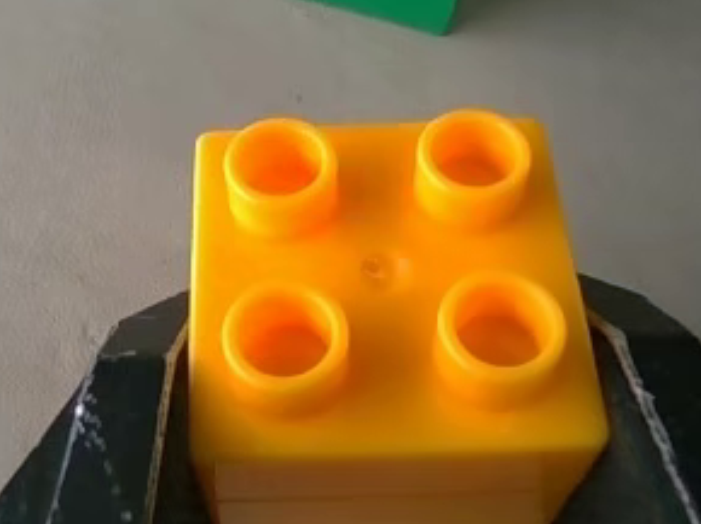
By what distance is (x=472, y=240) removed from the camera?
8.4cm

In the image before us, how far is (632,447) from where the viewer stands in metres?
0.073

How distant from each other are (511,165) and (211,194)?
0.027 meters

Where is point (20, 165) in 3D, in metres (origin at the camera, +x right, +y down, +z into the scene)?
(-0.044, -0.013, 0.124)

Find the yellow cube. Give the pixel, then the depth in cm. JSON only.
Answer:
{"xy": [385, 344], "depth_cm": 7.9}

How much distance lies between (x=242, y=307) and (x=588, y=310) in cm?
3.2

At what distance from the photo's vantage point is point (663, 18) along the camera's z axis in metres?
0.141

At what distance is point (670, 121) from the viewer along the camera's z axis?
0.132 metres

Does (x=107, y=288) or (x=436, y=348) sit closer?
(x=436, y=348)

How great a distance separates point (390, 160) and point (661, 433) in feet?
0.109

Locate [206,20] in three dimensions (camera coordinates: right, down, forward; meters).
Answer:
(-0.021, -0.035, 0.138)

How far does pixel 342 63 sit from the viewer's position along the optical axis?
5.36 inches

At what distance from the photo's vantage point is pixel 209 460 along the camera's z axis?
7.4cm

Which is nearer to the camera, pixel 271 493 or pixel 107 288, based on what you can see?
pixel 271 493

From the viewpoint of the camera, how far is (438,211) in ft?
0.273

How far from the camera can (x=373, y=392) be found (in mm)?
76

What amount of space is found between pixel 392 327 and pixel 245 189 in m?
0.017

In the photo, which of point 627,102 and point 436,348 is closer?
point 436,348
